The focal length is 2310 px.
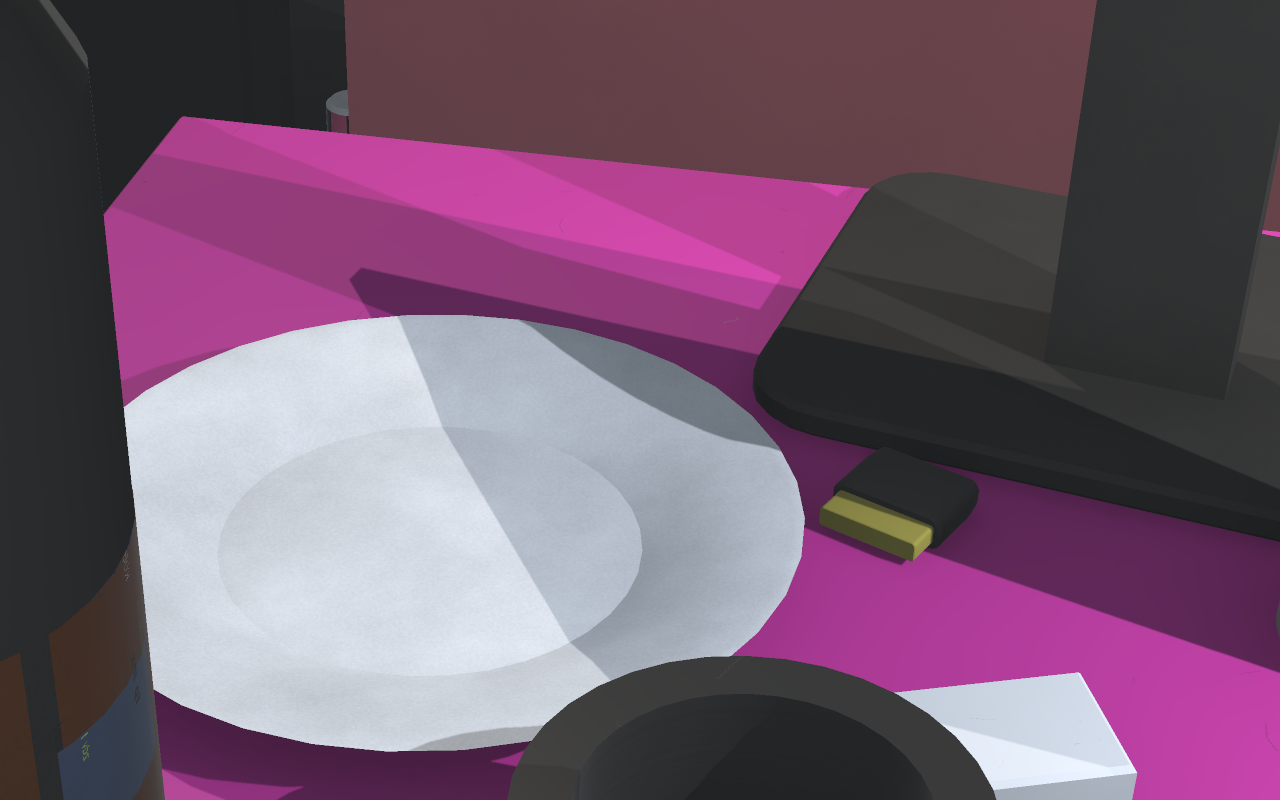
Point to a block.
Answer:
(1035,737)

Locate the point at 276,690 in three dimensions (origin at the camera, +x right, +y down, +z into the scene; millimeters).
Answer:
(-88, 70, 559)

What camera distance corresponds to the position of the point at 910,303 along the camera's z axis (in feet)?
2.408

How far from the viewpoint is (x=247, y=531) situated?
2.062 feet

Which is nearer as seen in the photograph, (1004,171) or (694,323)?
(694,323)

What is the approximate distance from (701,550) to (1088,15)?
0.508 m

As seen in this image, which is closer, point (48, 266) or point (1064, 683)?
point (48, 266)

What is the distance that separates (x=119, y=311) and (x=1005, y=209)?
11.77 inches

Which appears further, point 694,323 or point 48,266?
point 694,323

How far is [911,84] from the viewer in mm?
1071

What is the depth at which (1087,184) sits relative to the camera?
2.202 ft

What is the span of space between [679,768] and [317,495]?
0.171 metres

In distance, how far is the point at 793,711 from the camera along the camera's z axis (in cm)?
50.9

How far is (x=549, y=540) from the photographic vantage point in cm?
62.9

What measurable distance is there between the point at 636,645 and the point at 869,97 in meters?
0.548

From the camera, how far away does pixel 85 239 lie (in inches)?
13.13

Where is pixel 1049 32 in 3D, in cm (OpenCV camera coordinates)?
(18.6, -16.7, 104.6)

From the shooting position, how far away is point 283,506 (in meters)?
0.639
